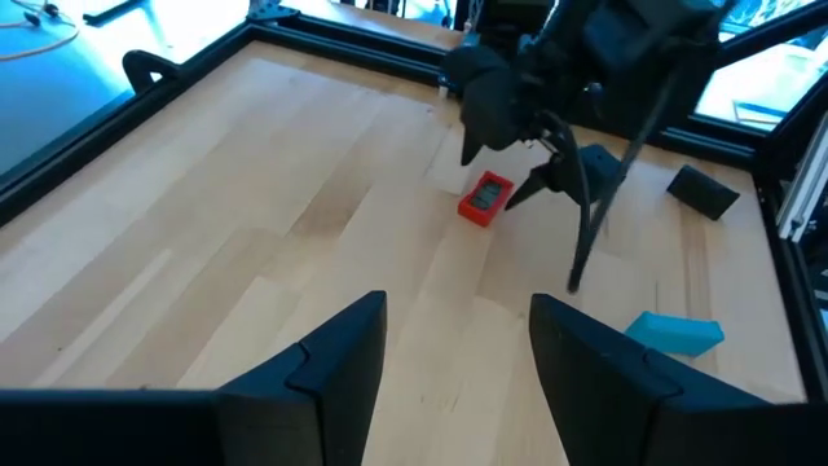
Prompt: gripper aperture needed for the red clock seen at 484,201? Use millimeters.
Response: 36

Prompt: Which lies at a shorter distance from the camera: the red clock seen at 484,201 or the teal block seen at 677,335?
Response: teal block

